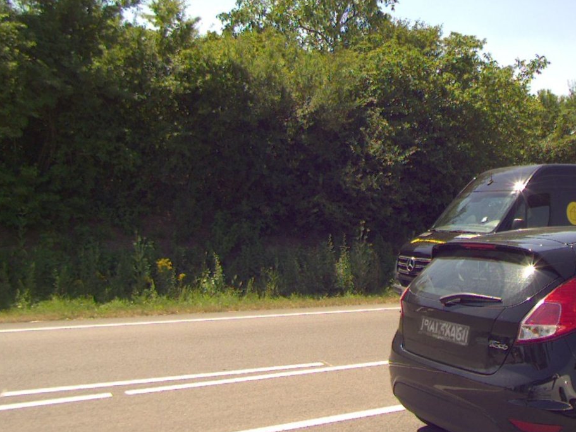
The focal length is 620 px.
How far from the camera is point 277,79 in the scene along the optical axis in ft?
50.1

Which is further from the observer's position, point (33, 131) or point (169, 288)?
point (33, 131)

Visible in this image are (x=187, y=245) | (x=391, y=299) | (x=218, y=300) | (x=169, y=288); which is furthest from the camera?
(x=187, y=245)

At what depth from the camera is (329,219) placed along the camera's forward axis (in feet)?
55.2

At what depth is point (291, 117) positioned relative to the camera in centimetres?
1628

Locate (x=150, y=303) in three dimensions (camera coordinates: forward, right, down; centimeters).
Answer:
(1113, -235, 146)

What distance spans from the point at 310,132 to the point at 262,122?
4.23 ft

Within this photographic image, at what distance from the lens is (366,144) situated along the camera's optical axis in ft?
52.0

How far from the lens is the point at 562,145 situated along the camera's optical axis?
20.7 m

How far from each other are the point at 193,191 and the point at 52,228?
3.32 metres

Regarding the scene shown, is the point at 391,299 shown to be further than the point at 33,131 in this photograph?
No

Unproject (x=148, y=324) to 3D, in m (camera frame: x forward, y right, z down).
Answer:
(9.02, -1.92, 1.46)

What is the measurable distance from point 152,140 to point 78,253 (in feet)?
10.5

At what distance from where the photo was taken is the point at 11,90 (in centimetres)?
1358

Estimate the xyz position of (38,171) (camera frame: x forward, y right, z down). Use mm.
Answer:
(14918, -5587, -980)

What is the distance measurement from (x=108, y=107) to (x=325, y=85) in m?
5.29

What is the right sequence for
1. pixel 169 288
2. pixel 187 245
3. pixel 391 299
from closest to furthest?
pixel 391 299
pixel 169 288
pixel 187 245

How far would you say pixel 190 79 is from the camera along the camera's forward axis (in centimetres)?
1470

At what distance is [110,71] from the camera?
13.9 meters

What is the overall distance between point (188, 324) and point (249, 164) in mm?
7528

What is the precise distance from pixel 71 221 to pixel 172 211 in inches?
89.7

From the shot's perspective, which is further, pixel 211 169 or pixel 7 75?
pixel 211 169

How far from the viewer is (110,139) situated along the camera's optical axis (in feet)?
49.5
